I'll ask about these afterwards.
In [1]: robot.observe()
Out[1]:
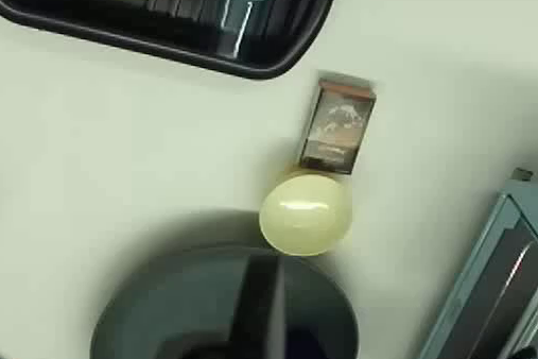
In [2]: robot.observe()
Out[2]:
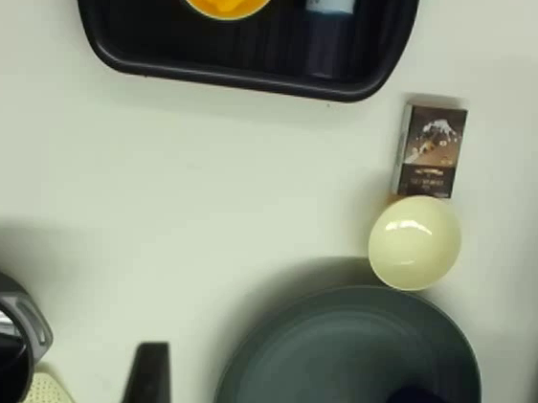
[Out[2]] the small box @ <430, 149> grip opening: 2.0 in
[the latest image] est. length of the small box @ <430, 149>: 3.3 in
